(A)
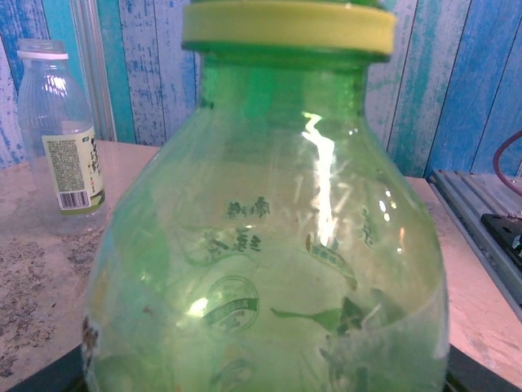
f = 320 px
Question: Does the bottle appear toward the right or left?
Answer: left

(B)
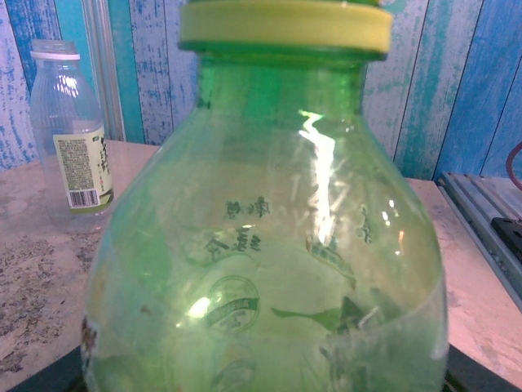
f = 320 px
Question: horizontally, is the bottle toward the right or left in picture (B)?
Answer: left

